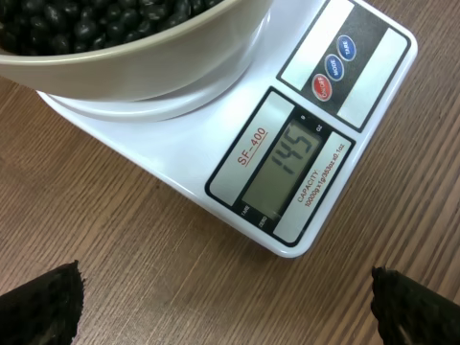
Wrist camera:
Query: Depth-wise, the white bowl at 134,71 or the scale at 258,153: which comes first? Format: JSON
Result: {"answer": "white bowl"}
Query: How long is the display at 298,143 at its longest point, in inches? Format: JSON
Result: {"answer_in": 2}
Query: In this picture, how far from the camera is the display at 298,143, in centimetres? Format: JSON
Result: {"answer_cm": 17}
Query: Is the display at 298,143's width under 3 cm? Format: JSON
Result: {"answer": true}
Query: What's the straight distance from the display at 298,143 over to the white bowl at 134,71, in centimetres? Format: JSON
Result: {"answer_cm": 10}
